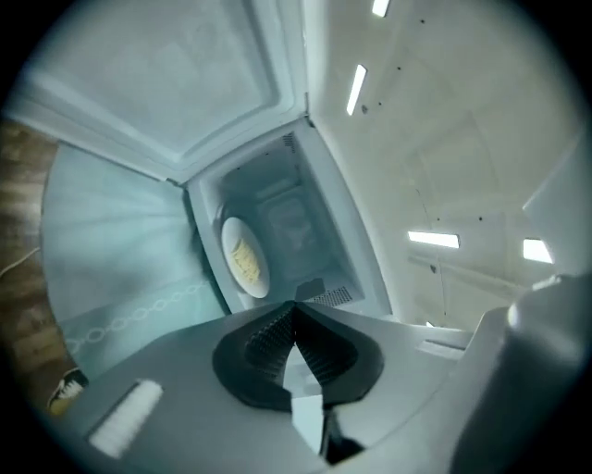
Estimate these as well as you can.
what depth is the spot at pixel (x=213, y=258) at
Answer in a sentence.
From where the picture was taken, the spot at pixel (x=213, y=258) is about 19.2 cm away.

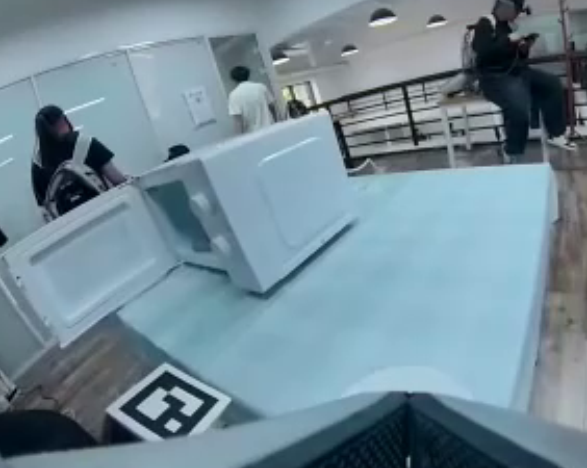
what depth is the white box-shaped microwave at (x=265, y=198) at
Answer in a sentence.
From where the picture was taken, the white box-shaped microwave at (x=265, y=198) is about 53.2 cm away.

